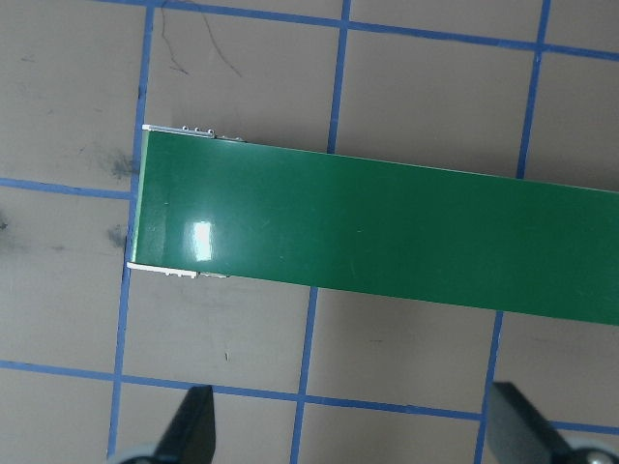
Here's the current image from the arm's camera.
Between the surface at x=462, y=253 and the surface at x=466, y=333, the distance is 5.4 inches.
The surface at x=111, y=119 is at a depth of 22.0 inches.
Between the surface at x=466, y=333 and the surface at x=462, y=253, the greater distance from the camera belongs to the surface at x=466, y=333.
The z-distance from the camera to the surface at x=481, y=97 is 21.9 inches.
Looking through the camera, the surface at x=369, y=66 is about 21.9 inches away.
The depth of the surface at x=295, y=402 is 22.9 inches.
